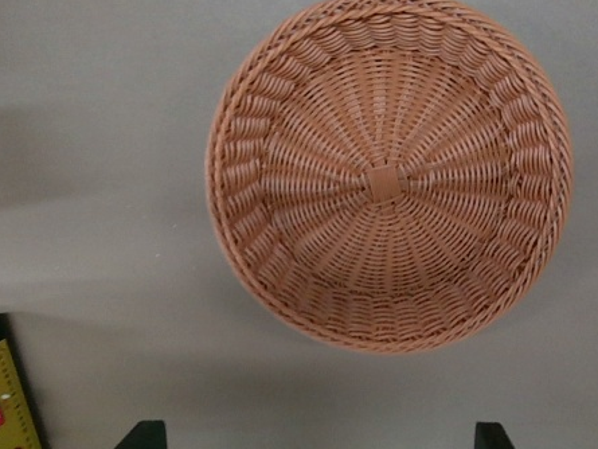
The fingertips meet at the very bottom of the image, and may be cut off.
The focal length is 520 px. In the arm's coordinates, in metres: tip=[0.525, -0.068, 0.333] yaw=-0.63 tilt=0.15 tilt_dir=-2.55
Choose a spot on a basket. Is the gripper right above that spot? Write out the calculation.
Basket: pixel (387, 168)
Where the gripper would land: (366, 213)
Offset right in the image ≈ 0.019 m
Offset up in the image ≈ 0.041 m
Image right, in the arm's axes = (cos(yaw), sin(yaw)) = (cos(-0.63), sin(-0.63)) = (0.808, -0.589)
Image up, in the arm's axes = (-sin(yaw), cos(yaw)) = (0.589, 0.808)
Move = offset right * image right + offset up * image up = 0.019 * (0.808, -0.589) + 0.041 * (0.589, 0.808) = (0.040, 0.022) m
Target = tip + move = (0.525, -0.068) + (0.040, 0.022) = (0.565, -0.046) m
Distance to move = sqrt(0.040^2 + 0.022^2) = 0.046 m
Lined up (within 0.02 m)? 0.046 >= 0.02, so no
